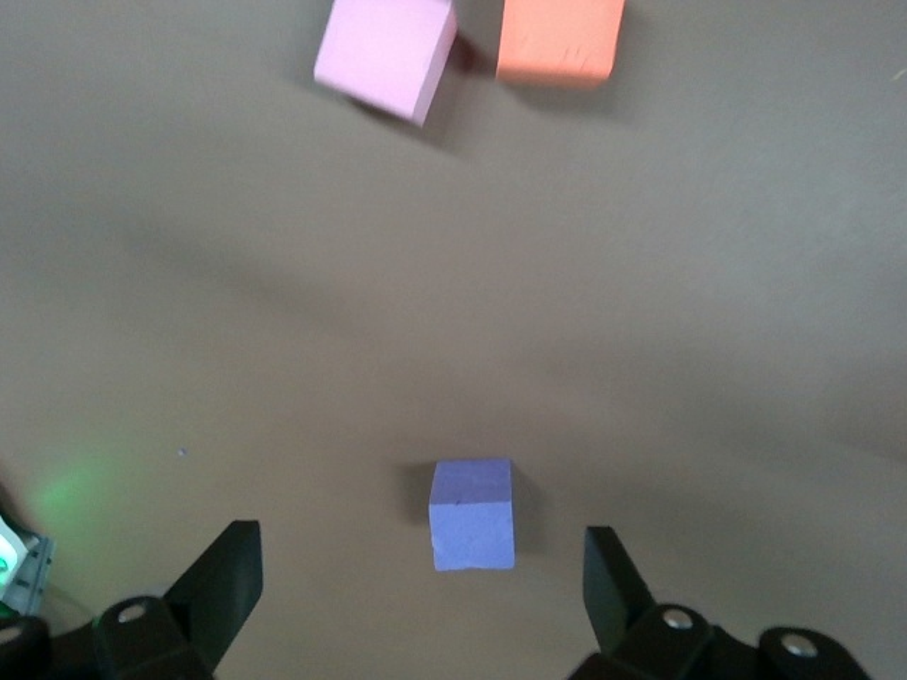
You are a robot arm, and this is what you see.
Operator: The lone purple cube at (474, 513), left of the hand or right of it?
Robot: Going by the photo, right.
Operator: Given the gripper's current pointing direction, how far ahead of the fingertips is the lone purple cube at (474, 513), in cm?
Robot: 21.9cm from the fingertips.
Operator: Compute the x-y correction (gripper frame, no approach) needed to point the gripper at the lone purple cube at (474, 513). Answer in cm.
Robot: Move 2.1cm right and 7.6cm down.
